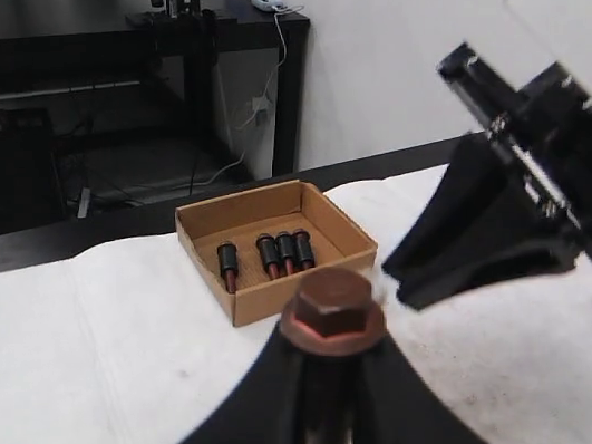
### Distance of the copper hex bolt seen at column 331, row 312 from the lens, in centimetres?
~9.4 centimetres

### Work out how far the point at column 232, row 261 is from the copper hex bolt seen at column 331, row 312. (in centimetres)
~45.9 centimetres

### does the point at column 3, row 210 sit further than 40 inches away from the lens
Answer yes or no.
yes

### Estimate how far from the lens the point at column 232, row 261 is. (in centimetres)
~54.7 centimetres

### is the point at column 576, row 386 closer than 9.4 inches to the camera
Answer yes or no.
no

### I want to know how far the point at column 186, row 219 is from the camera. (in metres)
~0.585 metres

